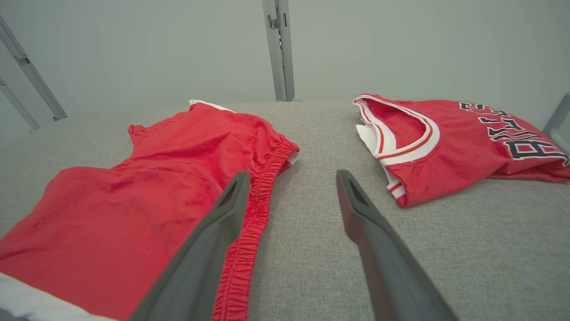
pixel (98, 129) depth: 42 cm.
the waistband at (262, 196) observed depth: 21 cm.
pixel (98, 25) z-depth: 67 cm.
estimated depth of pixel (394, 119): 29 cm.
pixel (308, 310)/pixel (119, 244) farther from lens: Pixel (119, 244).
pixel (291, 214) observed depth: 21 cm.
